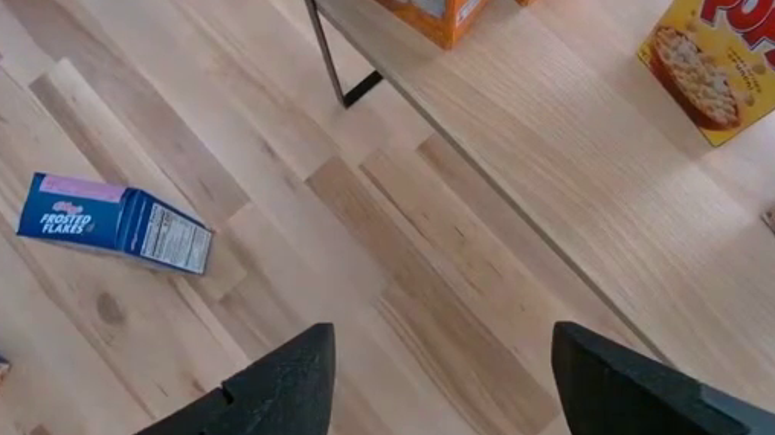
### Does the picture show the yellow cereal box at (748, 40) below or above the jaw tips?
Above.

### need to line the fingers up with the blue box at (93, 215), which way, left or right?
Left.

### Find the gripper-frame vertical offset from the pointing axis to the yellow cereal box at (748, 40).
6.9 cm up.

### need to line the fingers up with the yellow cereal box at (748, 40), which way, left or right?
Right.

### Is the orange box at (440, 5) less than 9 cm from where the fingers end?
Nope.

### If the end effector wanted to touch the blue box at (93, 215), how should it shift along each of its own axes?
20.3 cm left, then 2.8 cm down, then 19.9 cm forward.

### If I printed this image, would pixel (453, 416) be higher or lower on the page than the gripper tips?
Lower.

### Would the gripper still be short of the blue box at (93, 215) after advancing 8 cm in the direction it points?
Yep.

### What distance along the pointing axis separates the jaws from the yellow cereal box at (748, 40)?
14.2 cm.

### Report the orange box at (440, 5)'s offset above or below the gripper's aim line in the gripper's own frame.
8.9 cm up.

